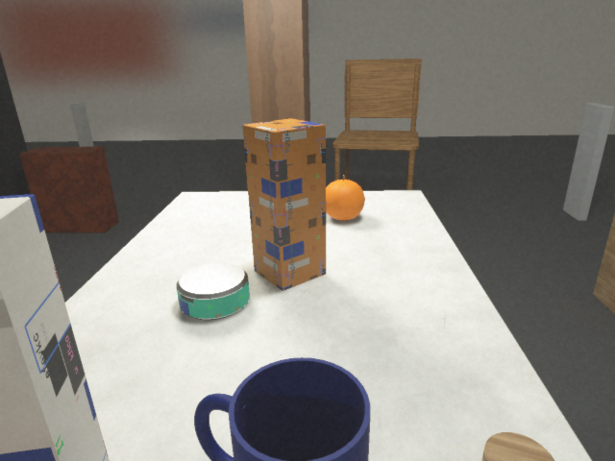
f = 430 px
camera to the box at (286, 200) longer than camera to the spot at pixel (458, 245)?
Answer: No
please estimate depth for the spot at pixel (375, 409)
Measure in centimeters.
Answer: 36.5
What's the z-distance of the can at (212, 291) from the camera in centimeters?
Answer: 48.4
